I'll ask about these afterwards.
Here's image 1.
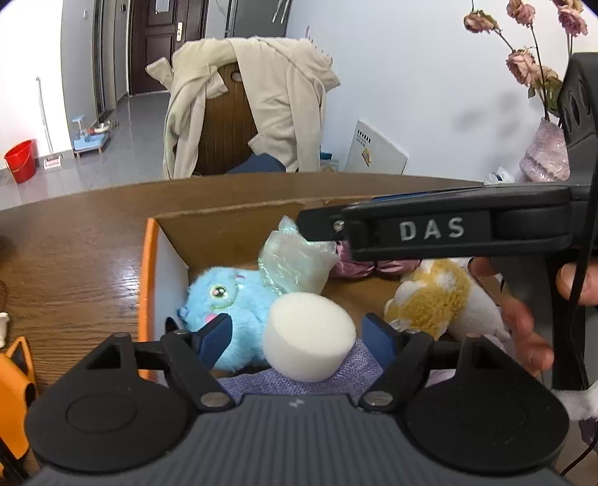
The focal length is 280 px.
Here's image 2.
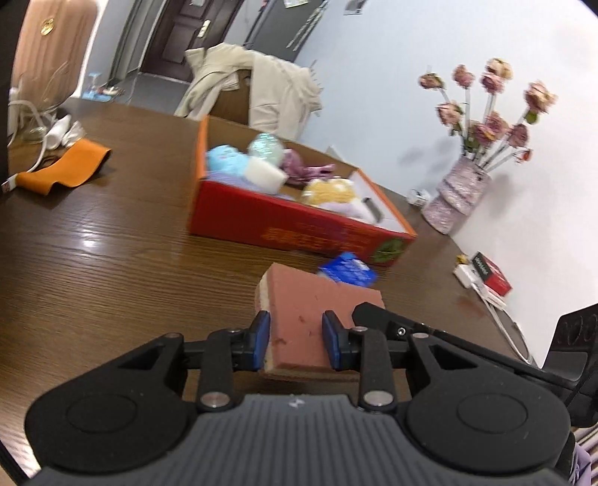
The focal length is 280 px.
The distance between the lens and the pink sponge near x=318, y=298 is 0.164 meters.
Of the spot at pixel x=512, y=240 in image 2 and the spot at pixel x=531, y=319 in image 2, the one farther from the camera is the spot at pixel x=512, y=240 in image 2.
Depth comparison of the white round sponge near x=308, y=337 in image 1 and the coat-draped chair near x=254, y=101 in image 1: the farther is the coat-draped chair.
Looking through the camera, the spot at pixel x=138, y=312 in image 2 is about 0.194 meters away.
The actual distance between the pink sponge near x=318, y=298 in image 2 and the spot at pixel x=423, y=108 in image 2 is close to 1.140 meters.
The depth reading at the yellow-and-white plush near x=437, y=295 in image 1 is 0.207 meters.
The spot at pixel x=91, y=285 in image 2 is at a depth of 0.184 meters.
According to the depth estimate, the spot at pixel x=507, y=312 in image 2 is 0.594 meters from the camera.
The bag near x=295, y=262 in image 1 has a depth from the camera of 0.205 meters.
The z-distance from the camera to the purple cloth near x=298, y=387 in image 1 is 0.161 meters.
